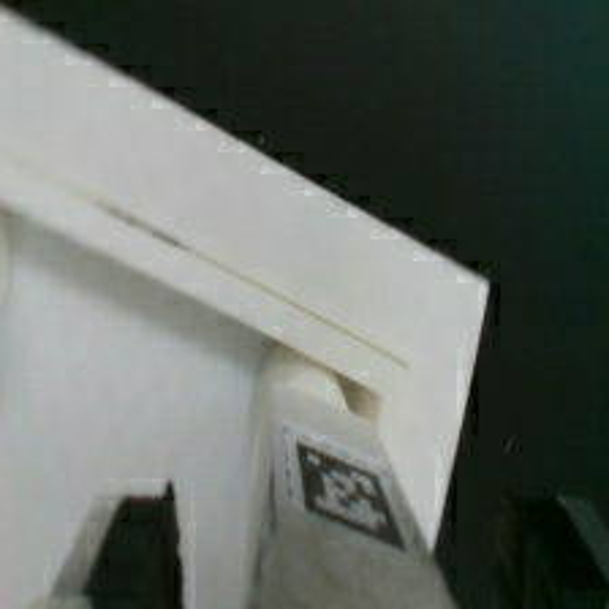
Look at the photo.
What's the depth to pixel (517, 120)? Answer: 15.9 cm
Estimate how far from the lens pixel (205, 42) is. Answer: 14.2 cm
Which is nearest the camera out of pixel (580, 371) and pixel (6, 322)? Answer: Pixel (6, 322)
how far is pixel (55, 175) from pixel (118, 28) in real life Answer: 3.8 cm
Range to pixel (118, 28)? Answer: 13.8 cm
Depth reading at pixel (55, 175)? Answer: 11.5 cm
